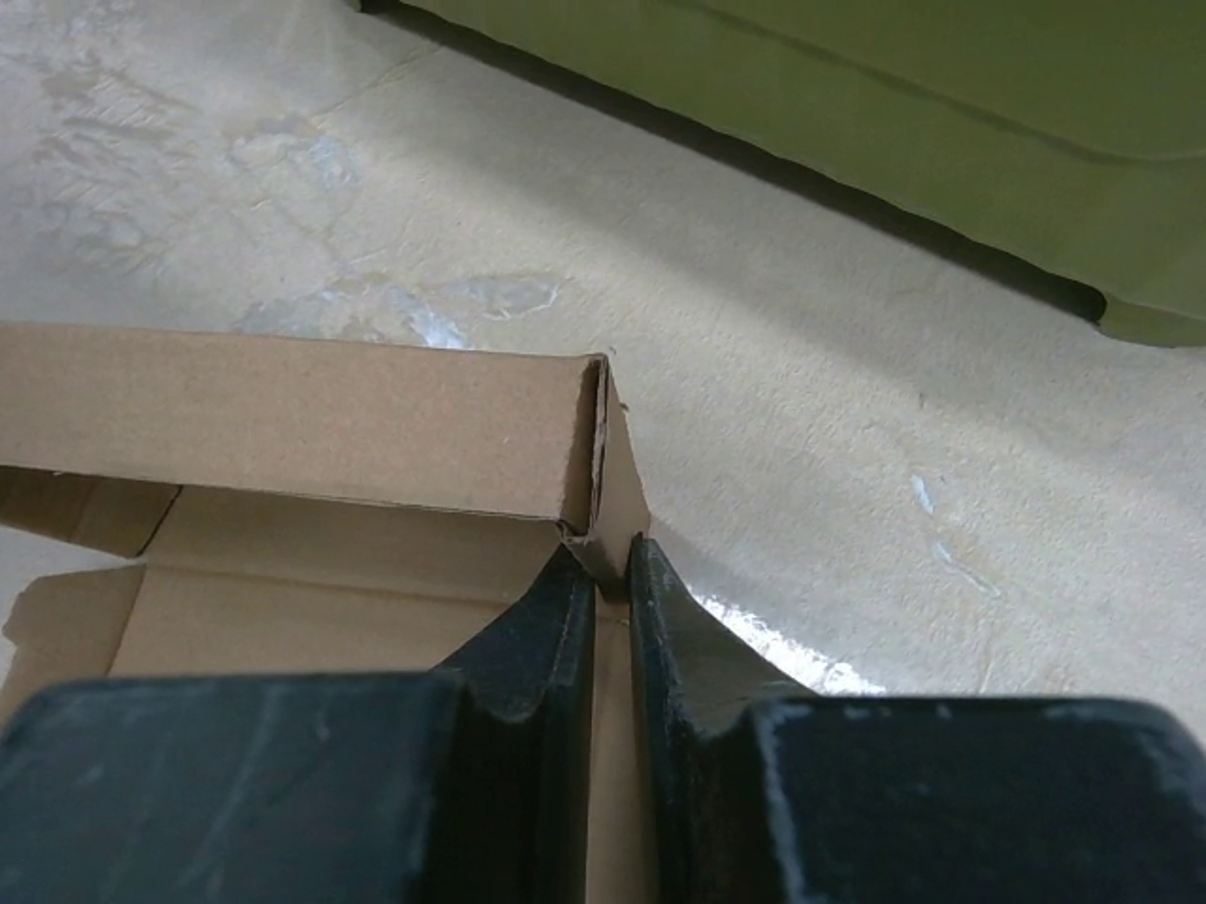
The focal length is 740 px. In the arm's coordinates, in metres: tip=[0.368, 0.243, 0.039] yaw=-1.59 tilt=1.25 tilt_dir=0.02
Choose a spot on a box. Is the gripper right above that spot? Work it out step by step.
Box: at (349, 554)
Spot straight below the gripper: (611, 552)
Gap right in the image ≈ -0.067 m
Gap up in the image ≈ 0.007 m
Image right, in the arm's axes = (cos(yaw), sin(yaw)) = (cos(-1.59), sin(-1.59)) = (-0.019, -1.000)
Image up, in the arm's axes = (-sin(yaw), cos(yaw)) = (1.000, -0.019)
Move = gap right × image right + gap up × image up = -0.067 × (-0.019, -1.000) + 0.007 × (1.000, -0.019) = (0.008, 0.067) m
New position = tip + move = (0.368, 0.243) + (0.008, 0.067) = (0.376, 0.310) m
Distance to move = √(0.008² + 0.067²) = 0.067 m
Lined up (within 0.02 m)? 0.067 ≥ 0.02, so no
